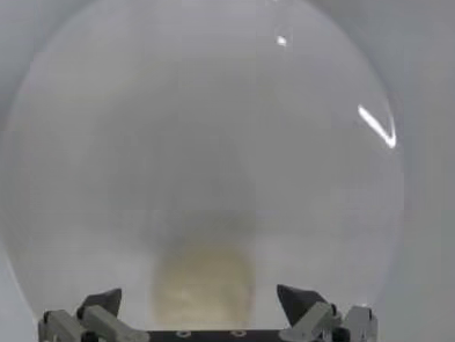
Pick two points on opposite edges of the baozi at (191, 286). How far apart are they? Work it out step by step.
Actual span ≈ 8.2 cm
Opposite edges: (153, 286), (254, 286)
Apparent span = 254 − 153 = 101 px
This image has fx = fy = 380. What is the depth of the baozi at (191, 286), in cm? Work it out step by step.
Depth = focal length × actual span / apparent span = 380 × 8.2 / 101 = 30.9 cm
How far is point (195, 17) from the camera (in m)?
0.272
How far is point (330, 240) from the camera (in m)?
0.320
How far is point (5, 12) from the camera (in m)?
0.258
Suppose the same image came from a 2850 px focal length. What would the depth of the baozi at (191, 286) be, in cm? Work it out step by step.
Depth = focal length × actual span / apparent span = 2850 × 8.2 / 101 = 231.4 cm
